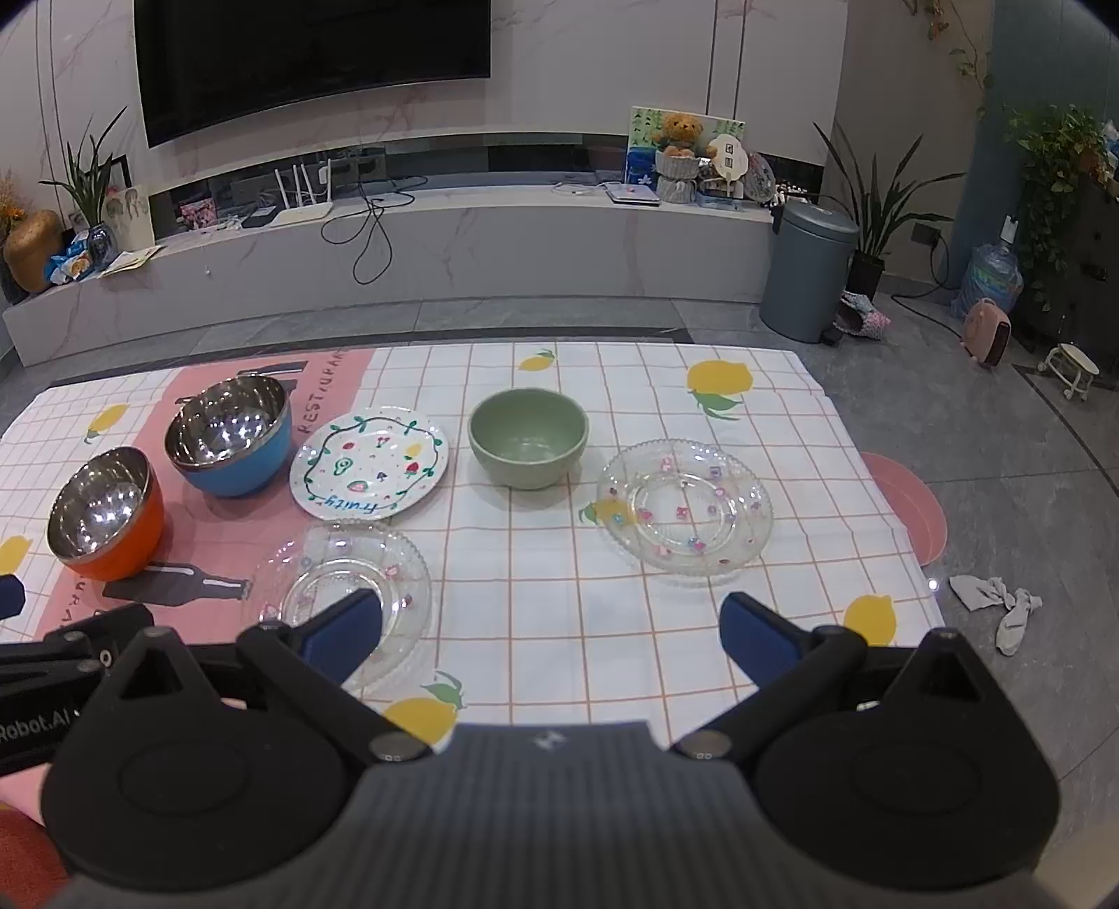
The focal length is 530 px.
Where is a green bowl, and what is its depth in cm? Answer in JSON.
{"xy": [526, 433], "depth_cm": 46.8}
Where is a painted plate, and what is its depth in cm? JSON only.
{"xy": [367, 465], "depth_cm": 45.7}
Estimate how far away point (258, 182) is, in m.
1.405
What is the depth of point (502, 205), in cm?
139.1
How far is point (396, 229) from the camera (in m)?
1.395
